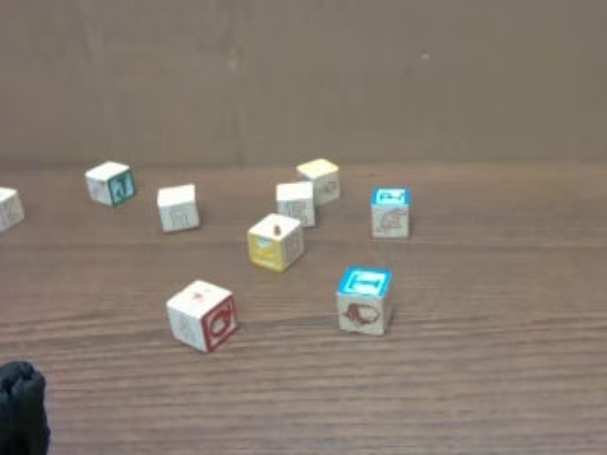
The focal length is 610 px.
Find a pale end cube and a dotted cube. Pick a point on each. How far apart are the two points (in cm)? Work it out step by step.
Pale end cube: at (201, 308), depth ≈ 37.6 cm
Dotted cube: at (109, 178), depth ≈ 56.5 cm
Difference across the image ≈ 15.7 cm
Depth difference = 56.5 − 37.6 = 18.9 cm
Distance = √(difference across the image² + depth difference²) = √(15.7² + 18.9²) = 24.6 cm
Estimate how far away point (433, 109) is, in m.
0.612
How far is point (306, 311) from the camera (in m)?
0.416
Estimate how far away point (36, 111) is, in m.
0.655
